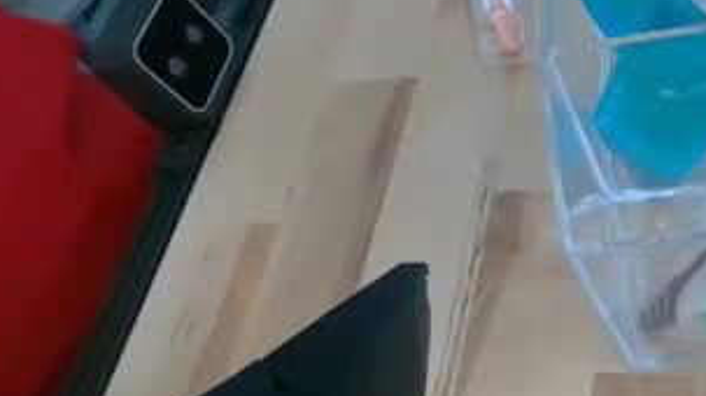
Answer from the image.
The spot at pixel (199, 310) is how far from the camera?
30.7 cm.
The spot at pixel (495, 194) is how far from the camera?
26.9 cm.
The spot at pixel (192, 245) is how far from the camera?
32.8 cm.
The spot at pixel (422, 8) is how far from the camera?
33.8 cm.
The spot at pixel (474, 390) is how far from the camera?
23.6 cm.
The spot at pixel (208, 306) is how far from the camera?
30.6 cm.
